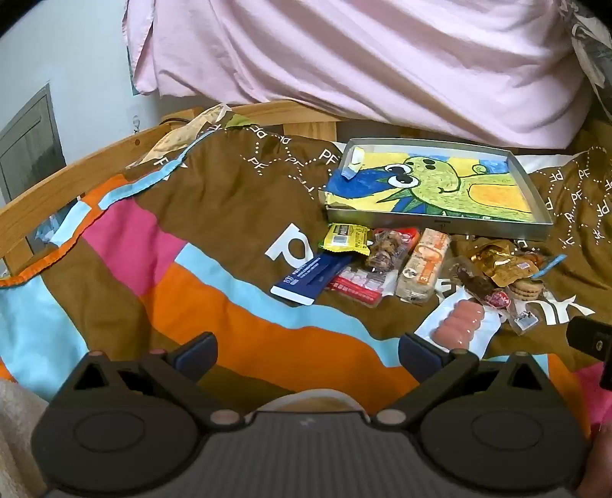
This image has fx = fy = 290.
the pink sheet @ column 344, row 57-the sausage pack @ column 458, row 325 closer to camera - the sausage pack
real distance the shallow metal tray @ column 539, row 199 to pixel column 322, row 303 - 40 cm
the yellow packet @ column 346, row 238 or the blue bar @ column 310, row 278 farther away - the yellow packet
the orange-white cracker pack @ column 422, row 263 camera range - 28 cm
distance camera to pixel column 465, row 196 - 42 cm
the shallow metal tray @ column 539, row 199 camera depth - 34 cm
farther from lens, pixel column 511, row 301 or pixel column 526, row 152 - pixel column 526, row 152
range to pixel column 489, row 344 - 21 cm
